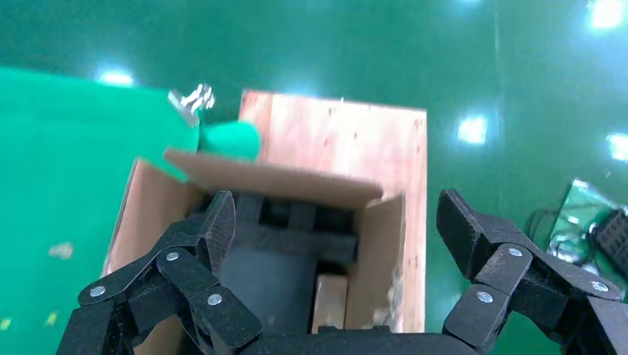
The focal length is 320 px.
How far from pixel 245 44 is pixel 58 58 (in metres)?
0.304

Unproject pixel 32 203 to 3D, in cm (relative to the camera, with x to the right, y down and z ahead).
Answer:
(-43.4, 3.4, 48.9)

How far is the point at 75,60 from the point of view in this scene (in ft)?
1.730

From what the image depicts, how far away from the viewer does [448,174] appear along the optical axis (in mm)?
551

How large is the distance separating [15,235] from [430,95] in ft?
2.285

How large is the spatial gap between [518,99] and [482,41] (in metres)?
0.124

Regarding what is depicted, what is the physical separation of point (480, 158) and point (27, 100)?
29.55 inches

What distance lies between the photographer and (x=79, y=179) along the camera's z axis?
1.639ft

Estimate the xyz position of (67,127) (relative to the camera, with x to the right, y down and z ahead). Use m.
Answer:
(-0.394, -0.085, 0.508)

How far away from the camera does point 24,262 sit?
0.475m

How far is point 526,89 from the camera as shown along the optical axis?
0.580 meters

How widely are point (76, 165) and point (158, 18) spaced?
0.280m

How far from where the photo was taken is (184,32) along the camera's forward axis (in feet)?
1.798

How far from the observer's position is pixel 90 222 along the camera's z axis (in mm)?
494

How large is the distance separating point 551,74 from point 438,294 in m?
0.452

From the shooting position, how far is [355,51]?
56.6 centimetres

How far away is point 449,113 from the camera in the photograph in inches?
22.21

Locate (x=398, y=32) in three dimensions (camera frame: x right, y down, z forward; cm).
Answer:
(14.8, -26.8, 57.7)
